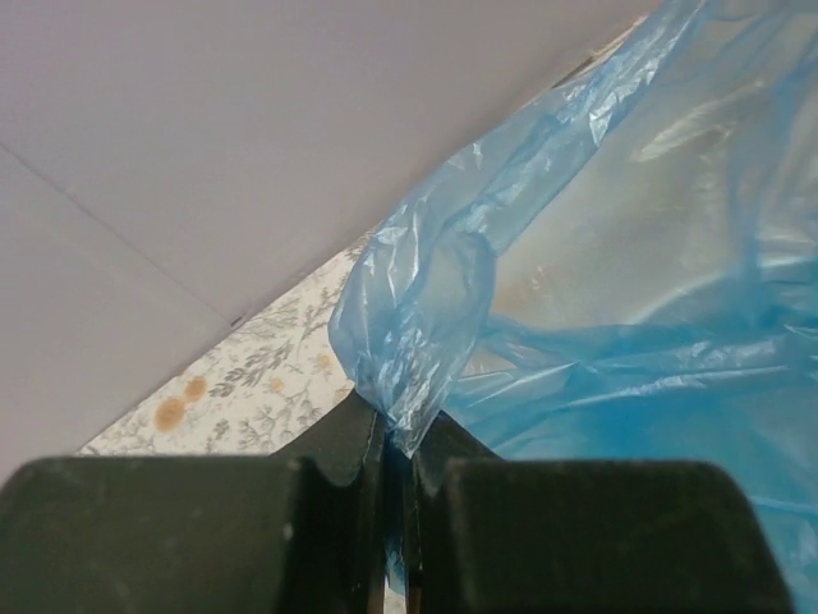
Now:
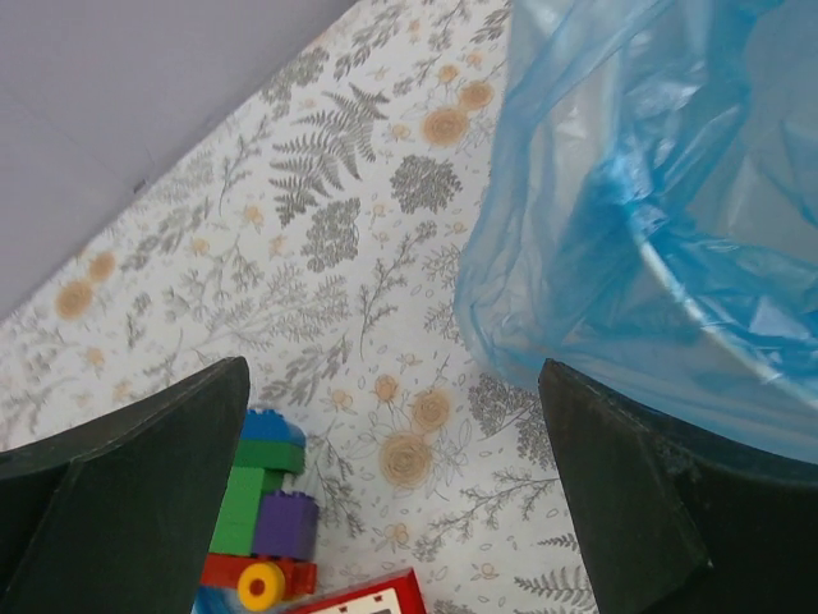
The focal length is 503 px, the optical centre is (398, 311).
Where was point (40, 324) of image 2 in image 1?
[140, 430]
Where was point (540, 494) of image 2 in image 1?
out of view
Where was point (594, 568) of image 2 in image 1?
on the gripper
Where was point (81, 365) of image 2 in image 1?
hidden
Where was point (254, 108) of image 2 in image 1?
[340, 263]
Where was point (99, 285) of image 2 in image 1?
[190, 405]
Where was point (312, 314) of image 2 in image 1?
hidden
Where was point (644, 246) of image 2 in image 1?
moved
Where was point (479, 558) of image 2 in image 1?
out of view
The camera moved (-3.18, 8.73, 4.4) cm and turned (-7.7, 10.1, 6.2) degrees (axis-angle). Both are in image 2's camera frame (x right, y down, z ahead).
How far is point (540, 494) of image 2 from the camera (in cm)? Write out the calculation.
In image 1: out of view, so can't triangulate
Depth by eye ~ 34.8 cm
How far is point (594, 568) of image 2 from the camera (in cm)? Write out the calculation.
In image 1: it moves with the camera, so can't triangulate
Depth by eye ~ 11.0 cm
